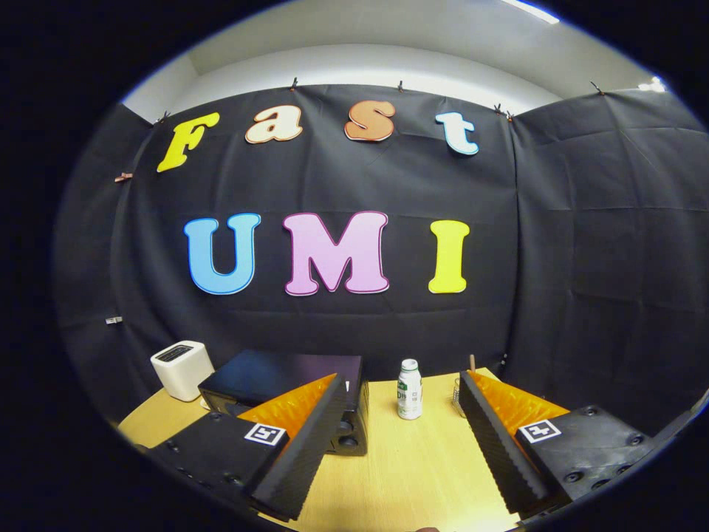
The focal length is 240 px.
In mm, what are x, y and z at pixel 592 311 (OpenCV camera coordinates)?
(834, 183, 533)

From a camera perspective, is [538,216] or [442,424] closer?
[442,424]

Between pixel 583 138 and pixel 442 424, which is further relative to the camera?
pixel 583 138

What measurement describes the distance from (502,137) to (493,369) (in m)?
1.302

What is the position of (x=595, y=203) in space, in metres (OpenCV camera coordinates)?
(0.847, -0.287, 0.517)

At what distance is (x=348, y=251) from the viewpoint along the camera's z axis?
0.831 meters

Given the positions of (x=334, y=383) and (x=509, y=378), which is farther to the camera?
(x=509, y=378)

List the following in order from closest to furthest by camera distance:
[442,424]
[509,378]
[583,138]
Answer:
[442,424] → [583,138] → [509,378]

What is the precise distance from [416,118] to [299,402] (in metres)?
1.151

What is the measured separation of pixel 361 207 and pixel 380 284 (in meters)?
0.322

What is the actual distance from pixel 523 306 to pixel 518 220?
0.446 meters

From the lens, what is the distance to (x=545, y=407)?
63 mm

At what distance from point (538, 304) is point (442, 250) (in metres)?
0.500

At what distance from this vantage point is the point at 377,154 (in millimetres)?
846

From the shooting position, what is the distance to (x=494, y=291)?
874mm

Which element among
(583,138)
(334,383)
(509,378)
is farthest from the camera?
(509,378)

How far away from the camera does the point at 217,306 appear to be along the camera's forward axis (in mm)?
798

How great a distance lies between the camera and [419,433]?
0.408 m

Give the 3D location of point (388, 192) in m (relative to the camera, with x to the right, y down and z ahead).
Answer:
(0.116, -0.309, 0.844)

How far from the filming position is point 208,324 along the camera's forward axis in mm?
794

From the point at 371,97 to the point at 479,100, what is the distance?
1.926 feet

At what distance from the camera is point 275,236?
0.814 meters

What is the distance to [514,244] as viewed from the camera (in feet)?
2.899
